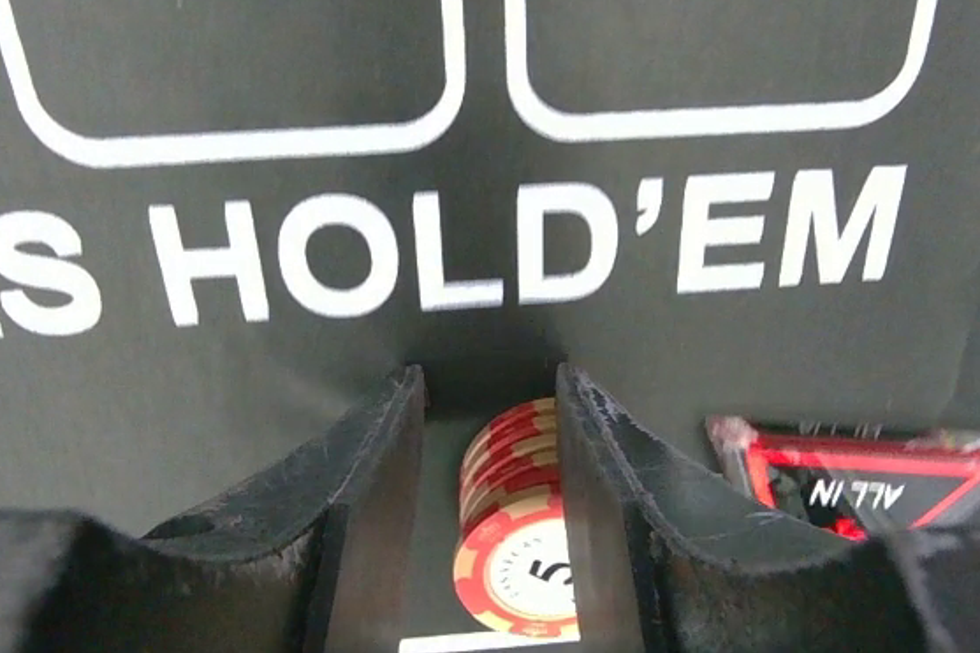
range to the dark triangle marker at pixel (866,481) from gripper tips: 8.5 cm
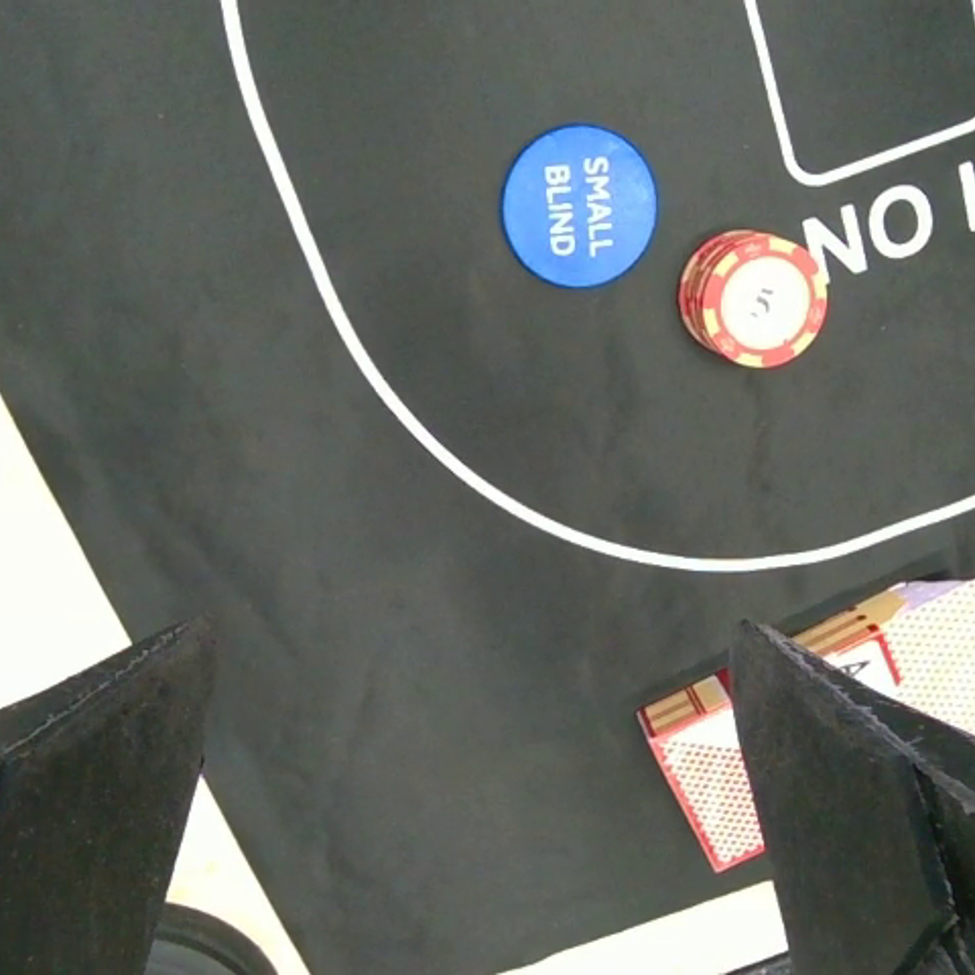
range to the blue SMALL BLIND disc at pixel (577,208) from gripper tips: 17.0 cm
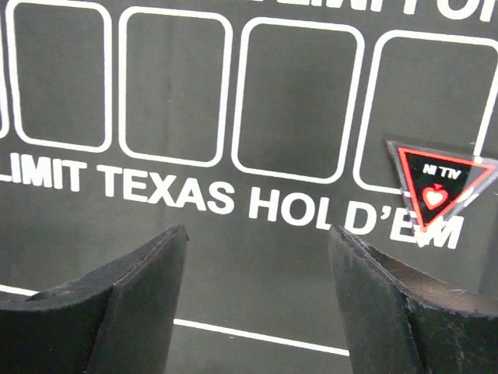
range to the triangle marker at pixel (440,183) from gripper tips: 13.3 cm
